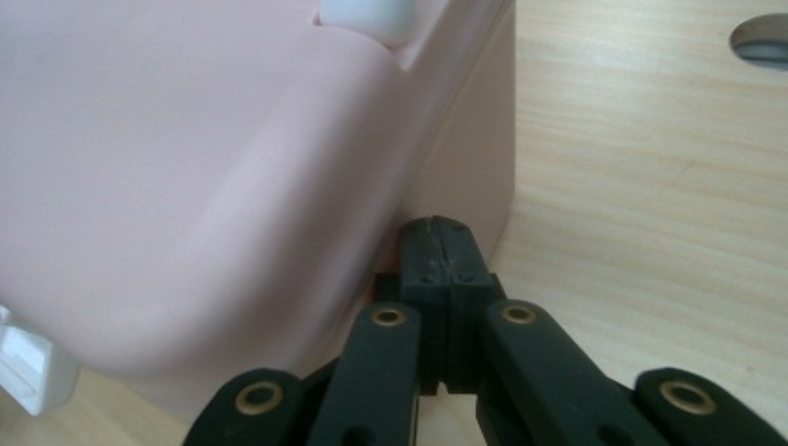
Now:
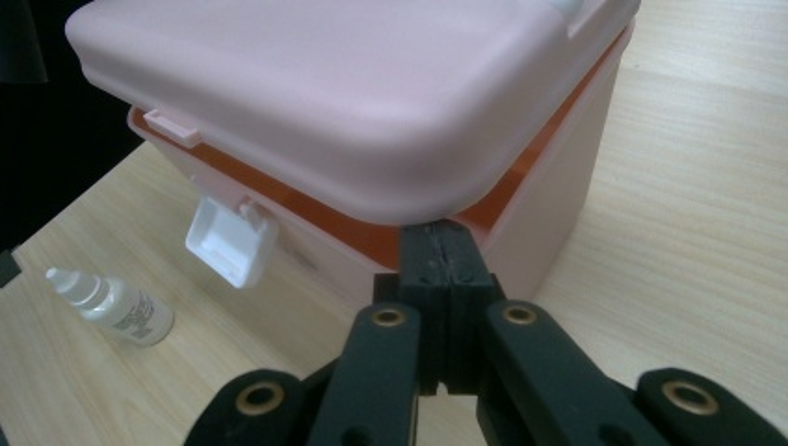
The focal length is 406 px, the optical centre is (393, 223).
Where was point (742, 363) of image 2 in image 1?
hidden
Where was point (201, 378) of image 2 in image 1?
out of view
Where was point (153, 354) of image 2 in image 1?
out of view
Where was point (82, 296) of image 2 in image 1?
out of view
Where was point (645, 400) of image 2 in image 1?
on the gripper
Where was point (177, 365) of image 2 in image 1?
out of view
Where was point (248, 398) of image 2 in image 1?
on the gripper
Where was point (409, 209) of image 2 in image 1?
moved
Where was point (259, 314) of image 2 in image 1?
[98, 425]
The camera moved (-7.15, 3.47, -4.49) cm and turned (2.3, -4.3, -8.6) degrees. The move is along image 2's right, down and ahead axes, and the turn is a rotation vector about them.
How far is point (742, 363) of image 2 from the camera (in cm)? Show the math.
Same point in image 1: hidden, so can't triangulate
Depth by eye ≈ 19.6 cm
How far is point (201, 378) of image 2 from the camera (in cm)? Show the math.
Same point in image 1: out of view, so can't triangulate
Depth by eye ≈ 26.2 cm
